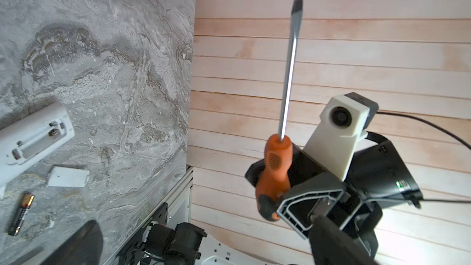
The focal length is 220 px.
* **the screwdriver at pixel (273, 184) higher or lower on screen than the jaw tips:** higher
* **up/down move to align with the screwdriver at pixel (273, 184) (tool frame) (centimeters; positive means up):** -5.8
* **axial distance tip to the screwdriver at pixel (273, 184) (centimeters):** 8.1
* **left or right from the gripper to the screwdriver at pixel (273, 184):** right
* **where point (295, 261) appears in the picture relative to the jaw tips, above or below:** below
